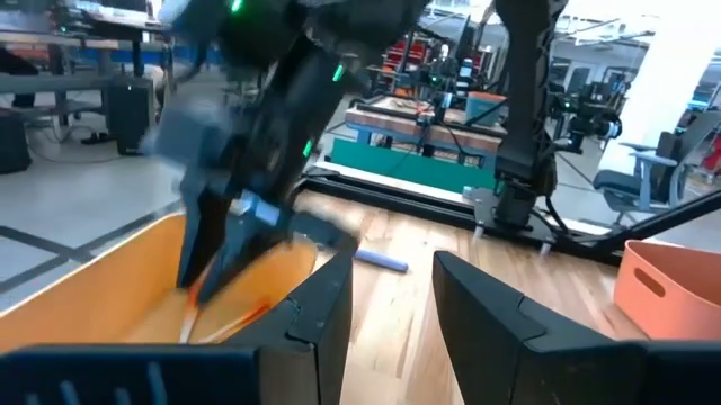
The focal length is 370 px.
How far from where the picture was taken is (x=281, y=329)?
0.200 feet

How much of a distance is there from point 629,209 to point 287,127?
121.68 inches

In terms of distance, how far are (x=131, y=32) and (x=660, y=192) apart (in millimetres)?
4637

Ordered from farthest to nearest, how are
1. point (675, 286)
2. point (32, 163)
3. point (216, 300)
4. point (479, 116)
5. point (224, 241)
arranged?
point (32, 163) > point (479, 116) > point (675, 286) > point (216, 300) > point (224, 241)

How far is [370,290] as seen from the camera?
0.42 meters

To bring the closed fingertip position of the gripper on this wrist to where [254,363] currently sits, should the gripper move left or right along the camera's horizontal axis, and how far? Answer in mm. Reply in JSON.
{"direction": "left", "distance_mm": 20}

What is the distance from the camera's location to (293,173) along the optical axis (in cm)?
25.7

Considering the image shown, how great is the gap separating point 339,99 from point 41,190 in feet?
9.40

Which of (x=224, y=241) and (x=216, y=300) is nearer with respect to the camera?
(x=224, y=241)

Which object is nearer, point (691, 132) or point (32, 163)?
point (691, 132)

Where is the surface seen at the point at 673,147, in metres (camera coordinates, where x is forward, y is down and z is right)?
(2.422, -0.387, 2.083)

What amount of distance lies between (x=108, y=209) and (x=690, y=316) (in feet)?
8.68

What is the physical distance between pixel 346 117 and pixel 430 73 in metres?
0.46

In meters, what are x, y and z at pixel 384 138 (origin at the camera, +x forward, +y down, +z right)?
(1.683, -0.307, 0.101)

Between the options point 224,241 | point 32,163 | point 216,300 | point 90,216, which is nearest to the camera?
point 224,241

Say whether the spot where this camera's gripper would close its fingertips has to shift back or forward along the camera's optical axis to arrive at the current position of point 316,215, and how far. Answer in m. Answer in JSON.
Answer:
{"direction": "forward", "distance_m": 0.118}

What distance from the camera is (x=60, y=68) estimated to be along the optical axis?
298.7cm

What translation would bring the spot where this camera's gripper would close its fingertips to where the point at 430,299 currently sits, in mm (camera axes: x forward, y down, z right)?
(309, 89, 68)

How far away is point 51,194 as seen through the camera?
227.2cm

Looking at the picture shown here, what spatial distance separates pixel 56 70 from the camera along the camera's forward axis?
295.3cm

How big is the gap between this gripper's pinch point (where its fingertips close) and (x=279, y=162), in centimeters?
15.9

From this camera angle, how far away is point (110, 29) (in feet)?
10.69

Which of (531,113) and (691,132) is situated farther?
(691,132)

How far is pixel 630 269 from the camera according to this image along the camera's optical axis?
0.44m

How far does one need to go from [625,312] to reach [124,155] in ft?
11.79

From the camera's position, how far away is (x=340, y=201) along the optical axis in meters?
0.64

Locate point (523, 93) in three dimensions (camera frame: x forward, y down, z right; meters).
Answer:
(0.492, -0.152, 0.217)
